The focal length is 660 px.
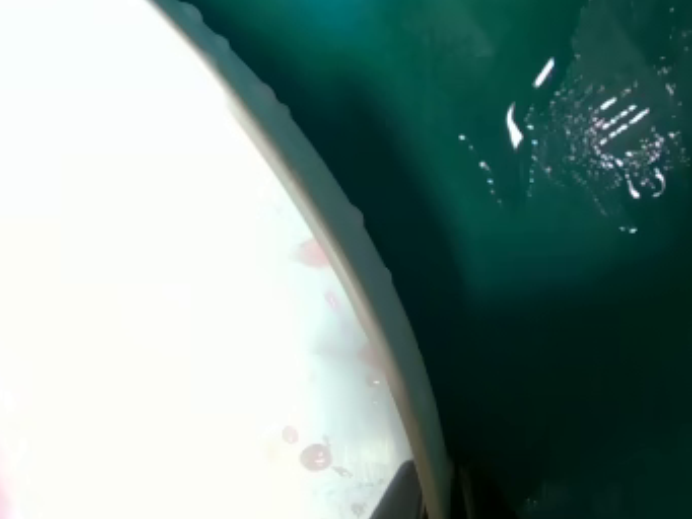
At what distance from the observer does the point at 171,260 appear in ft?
0.357

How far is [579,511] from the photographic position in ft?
0.288

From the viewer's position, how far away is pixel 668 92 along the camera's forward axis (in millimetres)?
66

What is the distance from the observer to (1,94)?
115 mm

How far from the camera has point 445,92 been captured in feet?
0.256

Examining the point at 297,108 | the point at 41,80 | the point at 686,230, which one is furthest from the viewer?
the point at 41,80

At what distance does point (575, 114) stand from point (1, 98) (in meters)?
0.092

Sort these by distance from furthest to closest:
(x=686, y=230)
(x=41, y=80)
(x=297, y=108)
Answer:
(x=41, y=80), (x=297, y=108), (x=686, y=230)

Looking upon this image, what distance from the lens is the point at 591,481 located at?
8.5cm

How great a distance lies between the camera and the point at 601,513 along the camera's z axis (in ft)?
0.283

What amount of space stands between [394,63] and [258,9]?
0.020 meters

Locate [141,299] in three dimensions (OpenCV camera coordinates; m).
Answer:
(-0.033, 0.007, 0.114)

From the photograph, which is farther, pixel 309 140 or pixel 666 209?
pixel 309 140

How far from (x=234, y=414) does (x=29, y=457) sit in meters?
0.056

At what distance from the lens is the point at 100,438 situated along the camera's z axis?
0.131 m

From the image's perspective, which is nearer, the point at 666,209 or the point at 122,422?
the point at 666,209

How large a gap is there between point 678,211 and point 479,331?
0.030m

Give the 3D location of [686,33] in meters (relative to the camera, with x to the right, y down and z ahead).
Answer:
(0.035, -0.023, 0.063)

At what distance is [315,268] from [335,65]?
0.028m

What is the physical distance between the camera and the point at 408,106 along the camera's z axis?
0.266 ft

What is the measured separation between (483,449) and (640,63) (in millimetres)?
56

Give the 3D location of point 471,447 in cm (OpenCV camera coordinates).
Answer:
(1.8, 2.7, 9.3)

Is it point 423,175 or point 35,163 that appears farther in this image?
point 35,163
